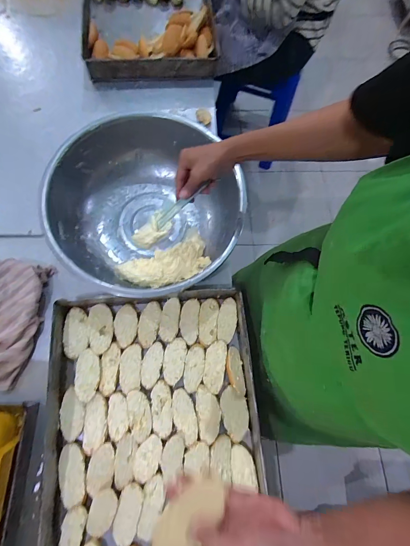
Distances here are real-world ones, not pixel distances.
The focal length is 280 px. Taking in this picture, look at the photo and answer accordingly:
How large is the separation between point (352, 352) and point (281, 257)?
0.754 feet

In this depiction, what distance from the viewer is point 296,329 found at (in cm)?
39.3

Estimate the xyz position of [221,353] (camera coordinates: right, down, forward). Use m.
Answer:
(0.031, 0.160, 0.565)

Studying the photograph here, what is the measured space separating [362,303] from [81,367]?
0.506 metres

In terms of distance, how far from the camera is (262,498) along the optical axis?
31.1cm

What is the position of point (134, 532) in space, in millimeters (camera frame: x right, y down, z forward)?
(-120, 440, 485)

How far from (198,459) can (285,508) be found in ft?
0.828

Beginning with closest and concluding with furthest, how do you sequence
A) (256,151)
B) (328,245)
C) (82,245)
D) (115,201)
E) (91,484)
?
1. (328,245)
2. (256,151)
3. (91,484)
4. (82,245)
5. (115,201)

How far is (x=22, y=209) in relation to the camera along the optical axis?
65.2 centimetres

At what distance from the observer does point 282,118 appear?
1.579m

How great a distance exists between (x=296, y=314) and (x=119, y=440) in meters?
0.391

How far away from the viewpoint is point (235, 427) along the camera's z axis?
21.19 inches

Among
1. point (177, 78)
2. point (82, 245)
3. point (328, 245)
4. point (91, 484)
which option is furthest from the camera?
point (177, 78)

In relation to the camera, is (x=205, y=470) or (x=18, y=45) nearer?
(x=205, y=470)

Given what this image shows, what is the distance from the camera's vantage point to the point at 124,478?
19.55 inches

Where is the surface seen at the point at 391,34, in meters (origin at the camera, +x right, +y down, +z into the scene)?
(1.205, -1.551, 1.843)

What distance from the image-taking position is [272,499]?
1.013 ft

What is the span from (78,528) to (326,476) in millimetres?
1003

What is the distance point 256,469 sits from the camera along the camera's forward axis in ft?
1.692

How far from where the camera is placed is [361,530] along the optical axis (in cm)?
28.4

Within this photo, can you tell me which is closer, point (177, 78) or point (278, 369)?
point (278, 369)

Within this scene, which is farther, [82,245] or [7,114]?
[7,114]

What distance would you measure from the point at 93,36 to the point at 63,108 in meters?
0.284
